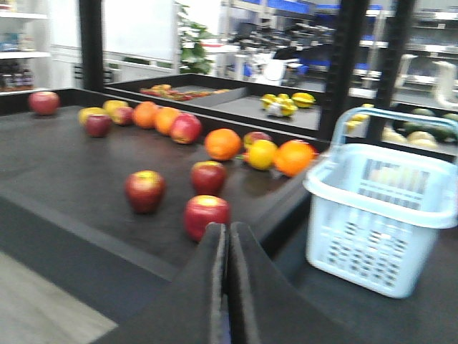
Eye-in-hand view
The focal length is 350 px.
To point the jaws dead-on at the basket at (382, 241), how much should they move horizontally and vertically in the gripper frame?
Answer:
right 21.7 cm and down 20.7 cm
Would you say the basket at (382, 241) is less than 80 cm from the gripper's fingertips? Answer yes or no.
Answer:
yes
